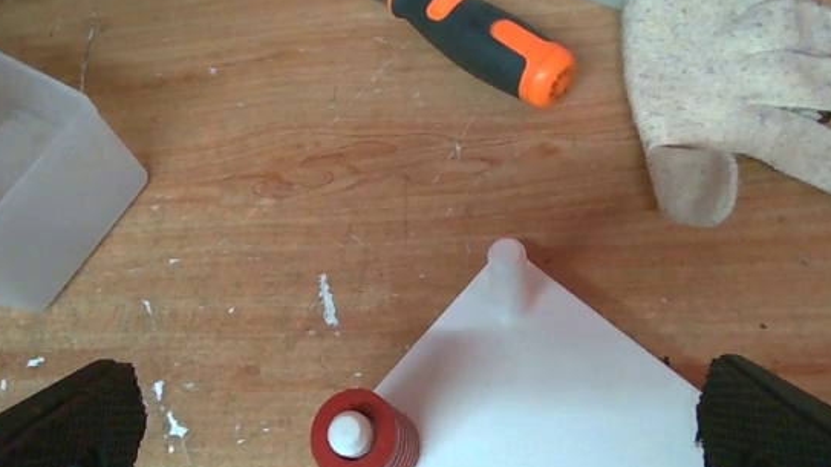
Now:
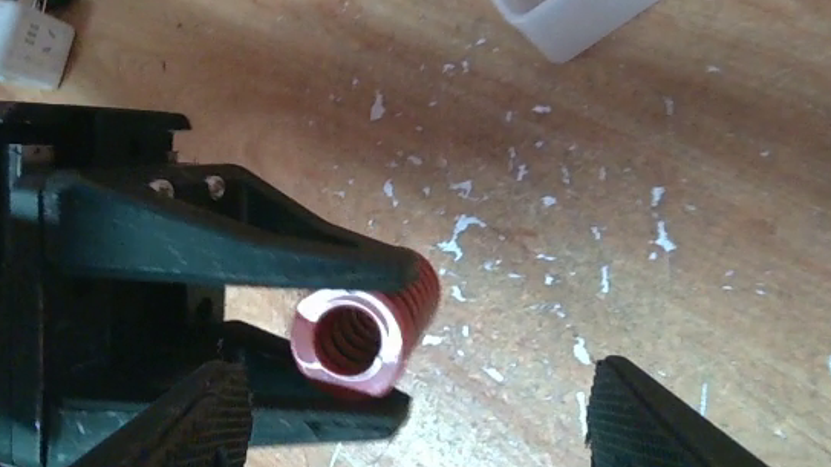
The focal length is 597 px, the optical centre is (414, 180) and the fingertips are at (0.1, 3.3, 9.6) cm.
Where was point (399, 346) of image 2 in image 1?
out of view
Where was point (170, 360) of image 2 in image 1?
out of view
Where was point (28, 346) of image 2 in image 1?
out of view
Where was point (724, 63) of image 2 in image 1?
[180, 252]
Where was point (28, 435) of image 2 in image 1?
out of view
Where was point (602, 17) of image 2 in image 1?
[50, 254]
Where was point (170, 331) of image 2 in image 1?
out of view
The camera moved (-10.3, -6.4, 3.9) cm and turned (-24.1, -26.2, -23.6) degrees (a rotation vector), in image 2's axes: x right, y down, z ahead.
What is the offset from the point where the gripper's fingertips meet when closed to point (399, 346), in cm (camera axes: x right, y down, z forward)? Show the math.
In image 1: out of view, so can't triangulate
Depth ≈ 13.5 cm
Right of the camera = (x − centre x) × depth ÷ focal length = (399 − 414) × 13.5 ÷ 597 = -0.3 cm
Down from the camera = (y − centre y) × depth ÷ focal length = (346 − 180) × 13.5 ÷ 597 = 3.8 cm
From the fingertips = (right, down, depth) − fingertips = (-0.3, 3.8, 13.5) − (0.1, 3.3, 9.6) = (-0.4, 0.5, 3.9) cm
If I closed now, would that point be between the fingertips? no
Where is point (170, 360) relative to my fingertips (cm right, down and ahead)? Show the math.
In image 1: out of view, so can't triangulate
Depth ≈ 16.1 cm
Right of the camera = (x − centre x) × depth ÷ focal length = (170 − 414) × 16.1 ÷ 597 = -6.6 cm
Down from the camera = (y − centre y) × depth ÷ focal length = (360 − 180) × 16.1 ÷ 597 = 4.9 cm
From the fingertips = (right, down, depth) − fingertips = (-6.6, 4.9, 16.1) − (0.1, 3.3, 9.6) = (-6.7, 1.6, 6.5) cm
If I closed now, would that point be between the fingertips? no
